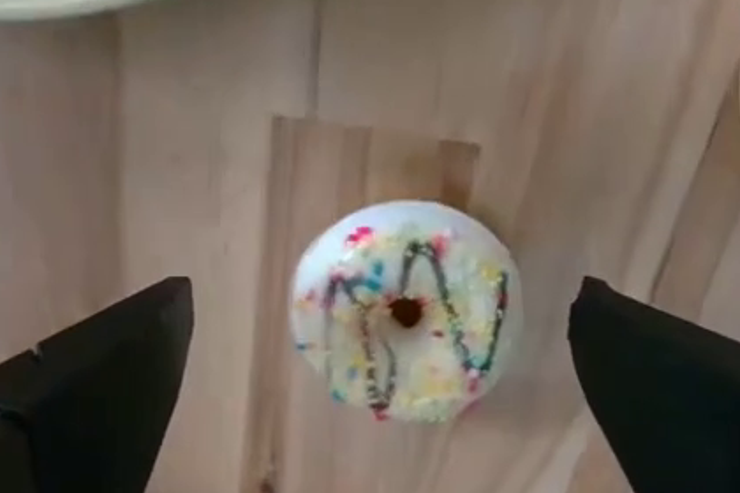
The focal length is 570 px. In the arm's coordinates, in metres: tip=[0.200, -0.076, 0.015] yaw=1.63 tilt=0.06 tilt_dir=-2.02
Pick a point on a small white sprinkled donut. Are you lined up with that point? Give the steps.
Small white sprinkled donut: pixel (404, 312)
Where the gripper would land: (390, 302)
Error right in the image ≈ 0.003 m
Error up in the image ≈ -0.004 m
Image right, in the arm's axes = (cos(yaw), sin(yaw)) = (cos(1.63), sin(1.63)) = (-0.059, 0.998)
Image up, in the arm's axes = (-sin(yaw), cos(yaw)) = (-0.998, -0.059)
Move = error right * image right + error up * image up = 0.003 * (-0.059, 0.998) + (-0.004) * (-0.998, -0.059) = (0.004, 0.003) m
Target = tip + move = (0.200, -0.076) + (0.004, 0.003) = (0.204, -0.073) m
Length of the move = sqrt(0.004^2 + 0.003^2) = 0.005 m
Lined up (within 0.02 m)? 0.005 < 0.02, so yes
